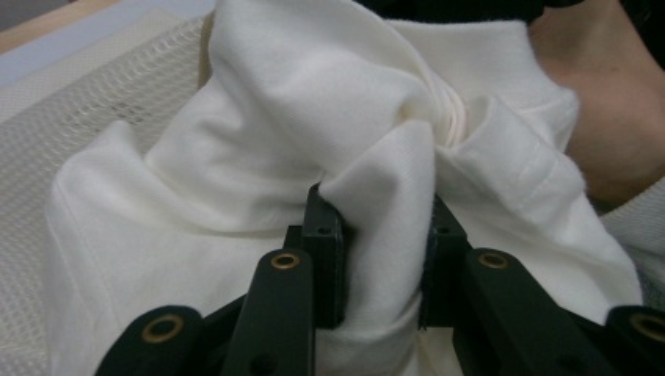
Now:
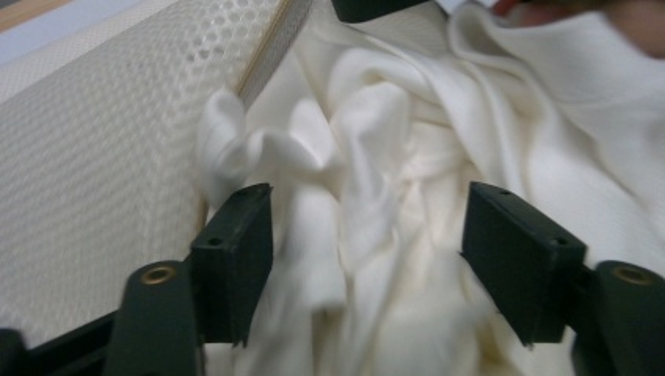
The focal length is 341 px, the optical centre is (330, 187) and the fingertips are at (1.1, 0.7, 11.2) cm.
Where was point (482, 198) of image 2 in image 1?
[349, 227]
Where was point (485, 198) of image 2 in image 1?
[351, 226]
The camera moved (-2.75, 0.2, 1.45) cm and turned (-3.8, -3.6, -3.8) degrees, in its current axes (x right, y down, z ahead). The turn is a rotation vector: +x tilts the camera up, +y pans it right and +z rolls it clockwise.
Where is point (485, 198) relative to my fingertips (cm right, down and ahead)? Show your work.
In image 1: (351, 226)
Lens distortion: small
Without the rotation = (351, 226) rotated by (3.8, 3.6, 3.8) degrees = (371, 205)
Shift in x = 371 - 485 = -114 px
Pixels from centre = 371 - 330 = 41 px
Depth = (focal length * move right - pixels from centre * move ahead) / shift = (341 * (-2.75) - 41 * 1.45) / (-114) = (-937.75 - 59.45) / (-114) = -997.2 / (-114) = 8.7 cm
Right of the camera = (x - centre x) * depth / focal length = (485 - 330) * 8.7 / 341 = 4.0 cm
Down from the camera = (y - centre y) * depth / focal length = (198 - 187) * 8.7 / 341 = 0.3 cm
From the fingertips = (right, down, depth) - fingertips = (4.0, 0.3, 8.7) - (1.1, 0.7, 11.2) = (2.9, -0.4, -2.5) cm
If I closed now, would that point be between the fingertips? maybe
